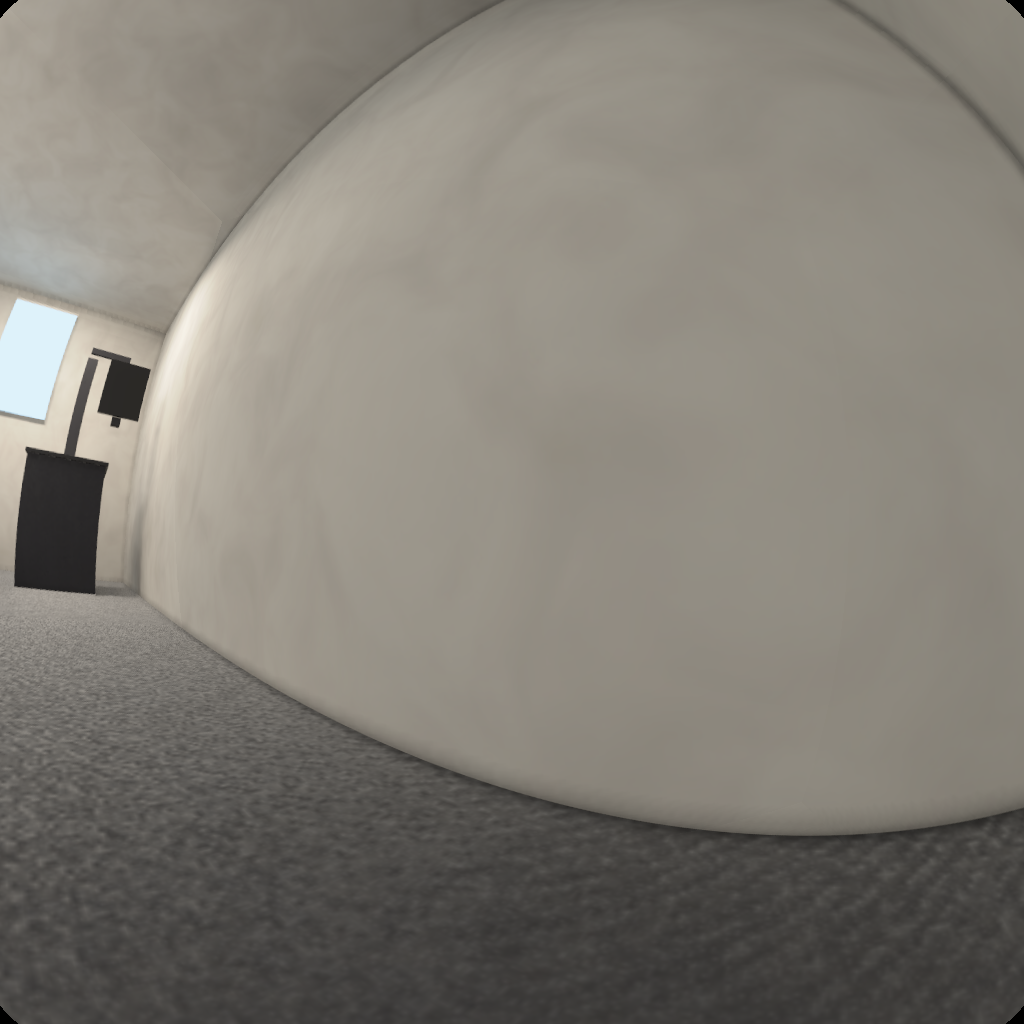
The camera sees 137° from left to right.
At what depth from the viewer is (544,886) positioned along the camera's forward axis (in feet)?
1.038

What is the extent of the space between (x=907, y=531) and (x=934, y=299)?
30.2cm

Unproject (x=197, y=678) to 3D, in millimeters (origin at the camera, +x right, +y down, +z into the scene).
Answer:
(-858, 454, 889)

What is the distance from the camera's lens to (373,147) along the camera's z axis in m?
1.164

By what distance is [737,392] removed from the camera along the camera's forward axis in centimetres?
44.7

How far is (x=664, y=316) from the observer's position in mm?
507

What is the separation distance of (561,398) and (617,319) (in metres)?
0.140

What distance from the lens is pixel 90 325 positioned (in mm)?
2858

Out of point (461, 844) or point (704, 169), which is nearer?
point (461, 844)

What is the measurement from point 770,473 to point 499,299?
20.14 inches

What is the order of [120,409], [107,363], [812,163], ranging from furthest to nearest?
[107,363] > [120,409] > [812,163]

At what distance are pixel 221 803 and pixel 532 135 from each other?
1.338 m

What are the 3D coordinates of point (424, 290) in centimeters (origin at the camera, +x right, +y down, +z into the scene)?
(-18.0, -45.5, 78.9)

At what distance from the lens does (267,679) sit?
96.9 cm

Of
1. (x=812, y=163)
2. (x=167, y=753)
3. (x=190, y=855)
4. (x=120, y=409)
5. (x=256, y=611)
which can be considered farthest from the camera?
(x=120, y=409)

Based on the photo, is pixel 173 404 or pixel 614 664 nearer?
pixel 614 664

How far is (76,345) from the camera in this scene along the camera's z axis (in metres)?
2.744

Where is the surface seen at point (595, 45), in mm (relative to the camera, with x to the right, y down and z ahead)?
(226, -1260, 644)

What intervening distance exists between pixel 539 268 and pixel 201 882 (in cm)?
93.5

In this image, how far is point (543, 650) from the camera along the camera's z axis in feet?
1.791

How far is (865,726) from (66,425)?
229.80 inches

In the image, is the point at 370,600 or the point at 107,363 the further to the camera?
the point at 107,363

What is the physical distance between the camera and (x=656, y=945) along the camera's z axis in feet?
0.697
